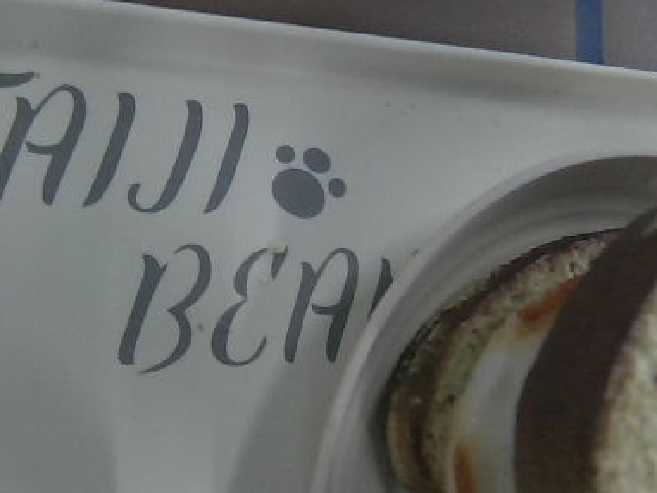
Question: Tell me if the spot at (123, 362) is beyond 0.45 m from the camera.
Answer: No.

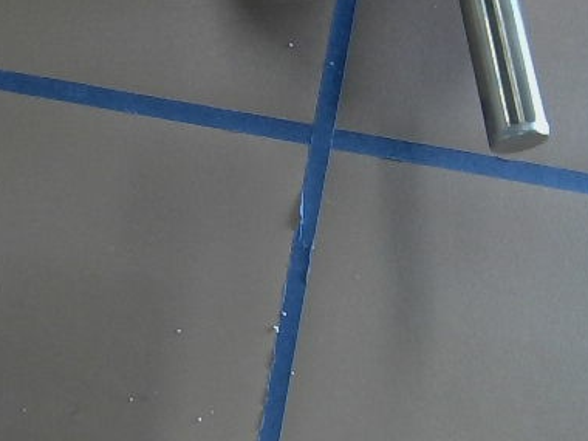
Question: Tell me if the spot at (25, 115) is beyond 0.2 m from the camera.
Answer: Yes.

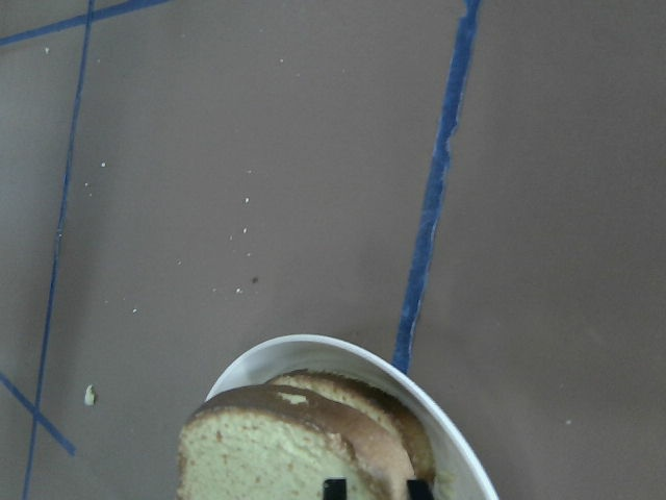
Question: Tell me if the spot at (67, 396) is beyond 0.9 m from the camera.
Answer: No.

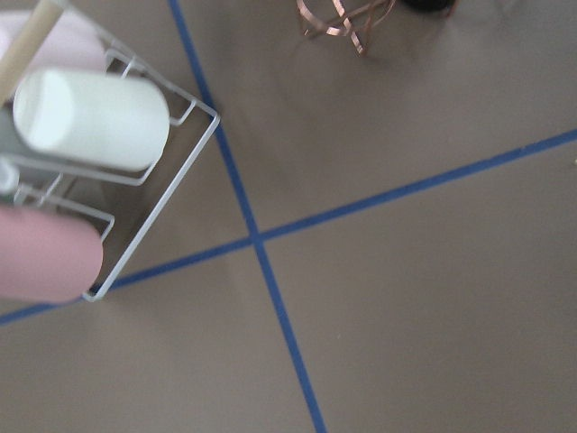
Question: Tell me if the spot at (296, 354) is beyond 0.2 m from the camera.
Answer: Yes.

